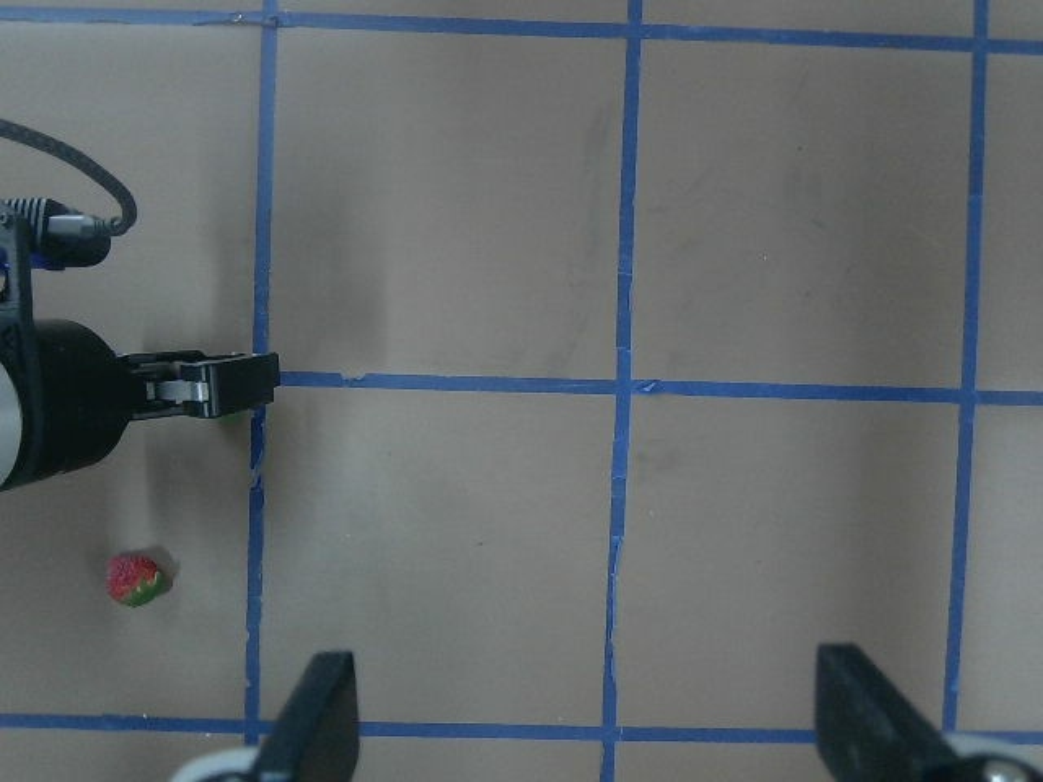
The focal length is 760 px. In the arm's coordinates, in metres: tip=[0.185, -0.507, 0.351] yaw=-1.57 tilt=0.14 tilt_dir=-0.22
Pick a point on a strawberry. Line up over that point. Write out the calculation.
Strawberry: pixel (136, 579)
Spot straight below the gripper: (533, 495)
Error right in the image ≈ -0.256 m
Error up in the image ≈ -0.044 m
Image right, in the arm's axes = (cos(yaw), sin(yaw)) = (cos(-1.57), sin(-1.57)) = (0.001, -1.000)
Image up, in the arm's axes = (-sin(yaw), cos(yaw)) = (1.000, 0.001)
Move = error right × image right + error up × image up = -0.256 × (0.001, -1.000) + (-0.044) × (1.000, 0.001) = (-0.044, 0.256) m
Target = tip + move = (0.185, -0.507) + (-0.044, 0.256) = (0.141, -0.251) m
Distance to move = √((-0.044)² + 0.256²) = 0.260 m
Lined up to begin with (within 0.02 m)? 0.260 ≥ 0.02, so no
